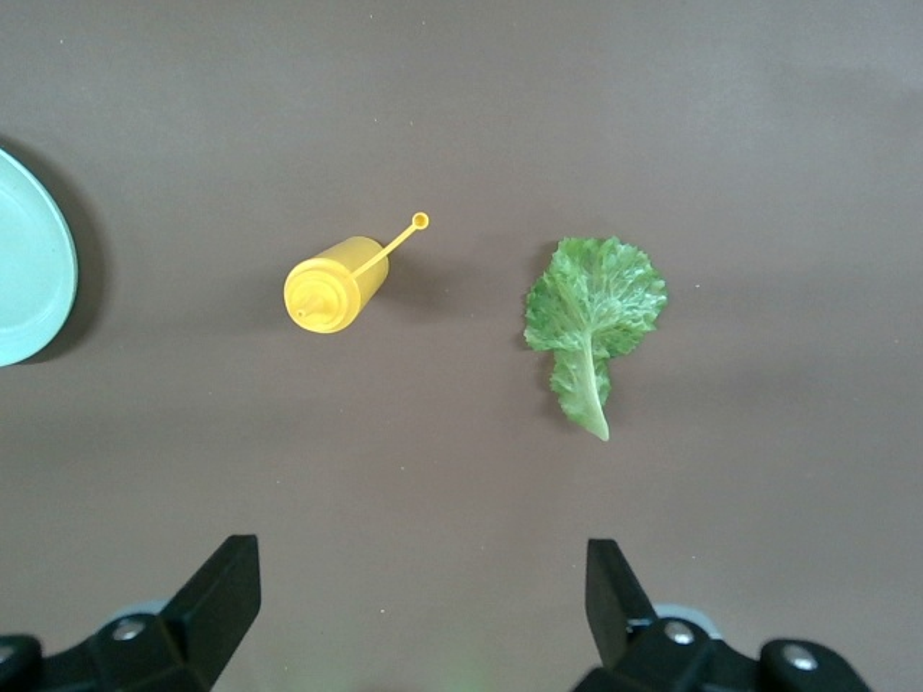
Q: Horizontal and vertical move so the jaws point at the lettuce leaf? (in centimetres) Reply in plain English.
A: Adjust 12.4 centimetres right and 6.5 centimetres up.
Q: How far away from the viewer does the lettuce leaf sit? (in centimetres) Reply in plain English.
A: That's 46.7 centimetres.
